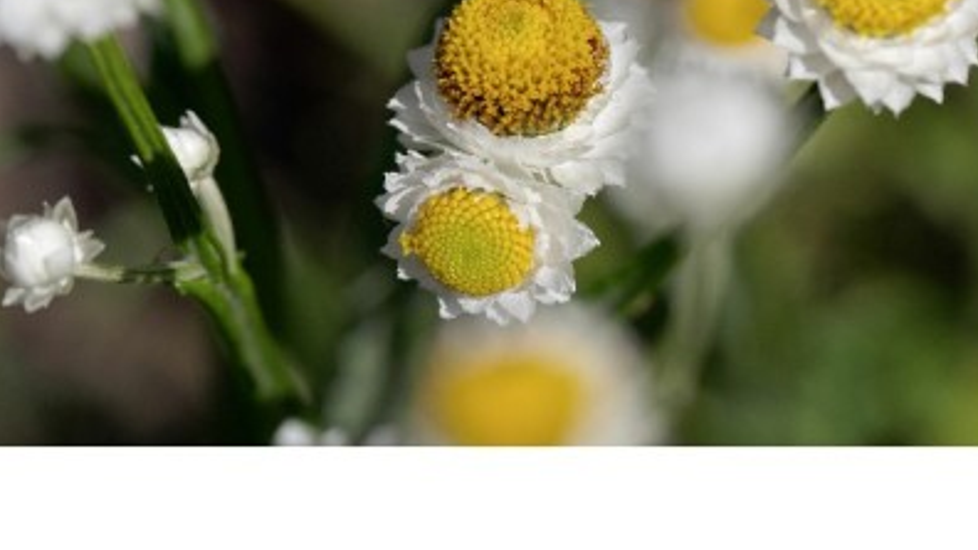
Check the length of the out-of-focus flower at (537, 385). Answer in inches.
Roughly 0.7 in at its longest.

